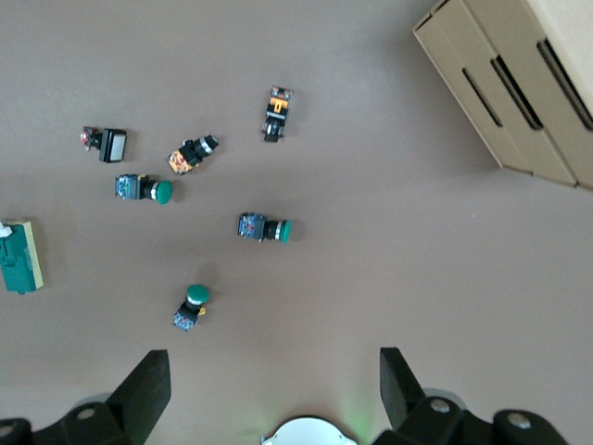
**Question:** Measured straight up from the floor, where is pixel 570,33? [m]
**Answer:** 0.251 meters

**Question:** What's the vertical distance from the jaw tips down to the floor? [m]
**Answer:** 0.414 meters

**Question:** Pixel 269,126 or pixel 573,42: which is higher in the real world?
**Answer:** Pixel 573,42

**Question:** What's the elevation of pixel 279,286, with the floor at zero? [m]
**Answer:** 0.000 meters

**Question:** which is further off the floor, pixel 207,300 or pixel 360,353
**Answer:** Pixel 207,300

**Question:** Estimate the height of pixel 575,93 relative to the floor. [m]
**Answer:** 0.242 meters

